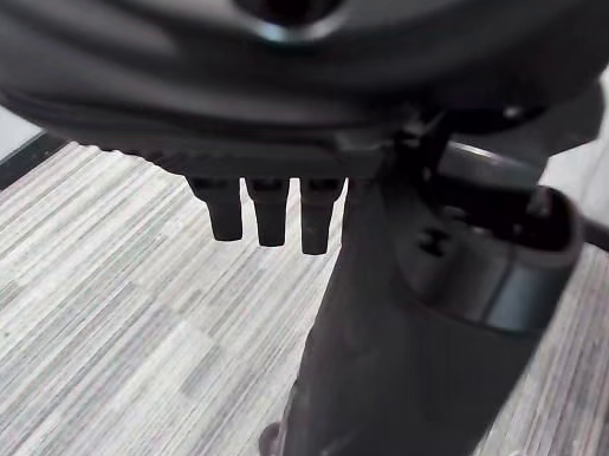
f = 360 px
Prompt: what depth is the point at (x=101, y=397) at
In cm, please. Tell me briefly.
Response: In this image, the depth of the point at (x=101, y=397) is roughly 60.9 cm.

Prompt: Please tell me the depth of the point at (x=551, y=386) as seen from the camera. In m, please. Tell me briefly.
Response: Looking through the camera, the point at (x=551, y=386) is about 0.603 m away.

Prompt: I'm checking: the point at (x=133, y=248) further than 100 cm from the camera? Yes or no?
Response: no

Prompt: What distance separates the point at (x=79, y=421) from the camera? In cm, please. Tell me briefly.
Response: The point at (x=79, y=421) lies at roughly 59.1 cm from the camera.

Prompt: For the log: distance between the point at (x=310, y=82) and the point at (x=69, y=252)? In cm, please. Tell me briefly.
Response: The 3D distance between the point at (x=310, y=82) and the point at (x=69, y=252) comes to 85.7 cm.

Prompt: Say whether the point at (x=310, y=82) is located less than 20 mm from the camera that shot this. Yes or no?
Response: no

